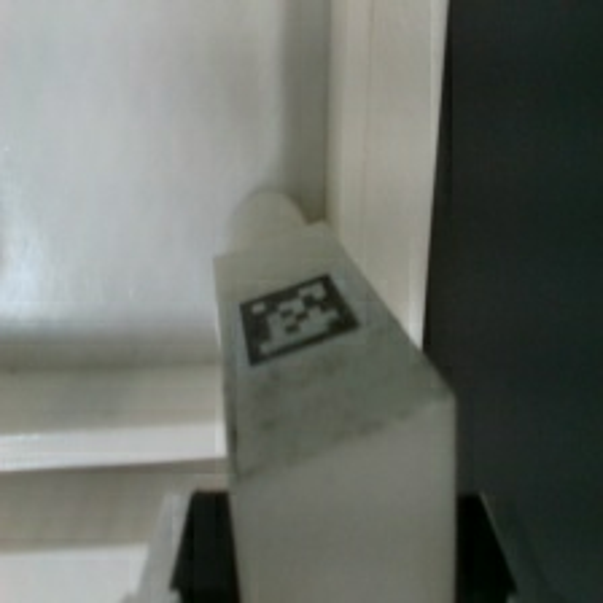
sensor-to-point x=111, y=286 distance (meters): 0.138
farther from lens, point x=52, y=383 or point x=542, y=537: point x=542, y=537
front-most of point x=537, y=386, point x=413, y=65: point x=413, y=65
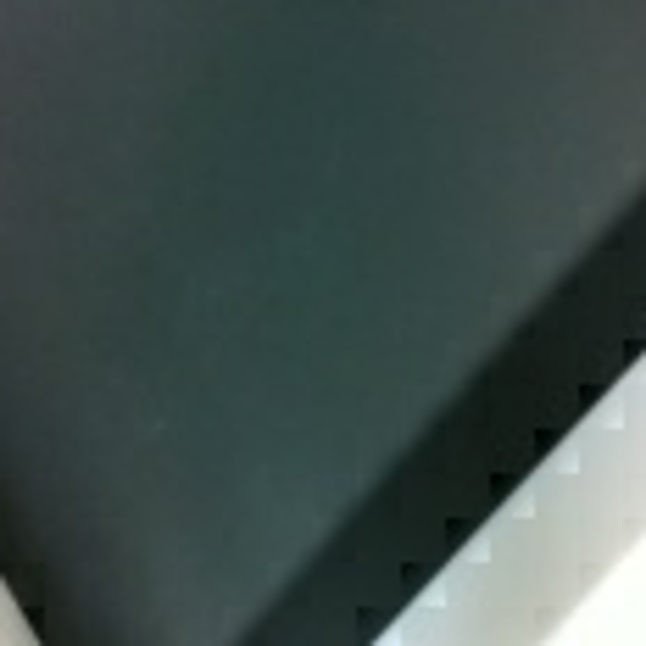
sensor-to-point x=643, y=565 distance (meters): 0.160
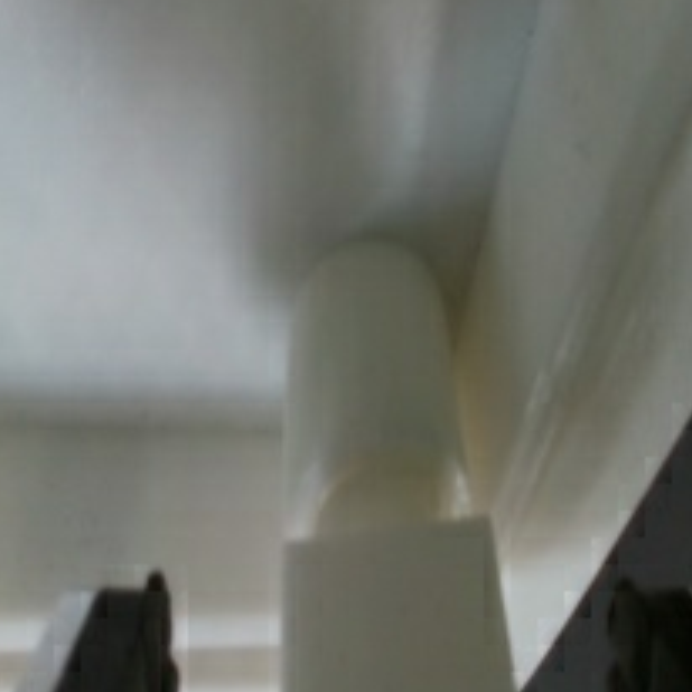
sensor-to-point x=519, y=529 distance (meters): 0.097
